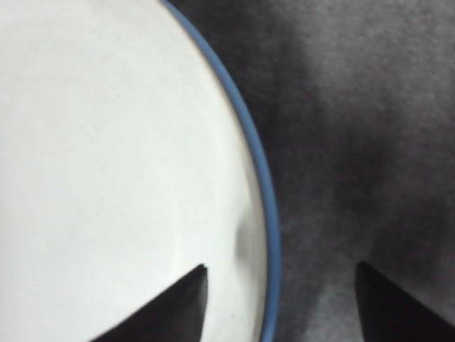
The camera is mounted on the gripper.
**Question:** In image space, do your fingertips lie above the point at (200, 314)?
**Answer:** yes

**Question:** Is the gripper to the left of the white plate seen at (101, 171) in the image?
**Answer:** no

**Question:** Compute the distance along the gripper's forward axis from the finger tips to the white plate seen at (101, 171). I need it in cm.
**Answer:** 3.9 cm

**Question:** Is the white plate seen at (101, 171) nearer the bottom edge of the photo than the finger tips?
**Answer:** no

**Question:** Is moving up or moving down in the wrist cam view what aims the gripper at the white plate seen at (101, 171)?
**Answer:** up

